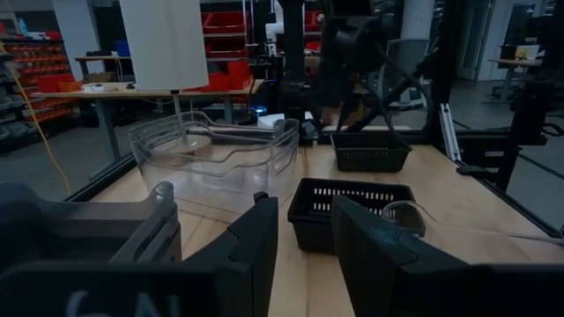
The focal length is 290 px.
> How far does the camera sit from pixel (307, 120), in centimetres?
79.8
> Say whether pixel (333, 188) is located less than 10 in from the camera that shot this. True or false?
False.
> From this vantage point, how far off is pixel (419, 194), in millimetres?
513
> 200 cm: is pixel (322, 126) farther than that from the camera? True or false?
False.
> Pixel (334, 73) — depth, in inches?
18.0
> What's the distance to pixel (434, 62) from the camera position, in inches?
26.2
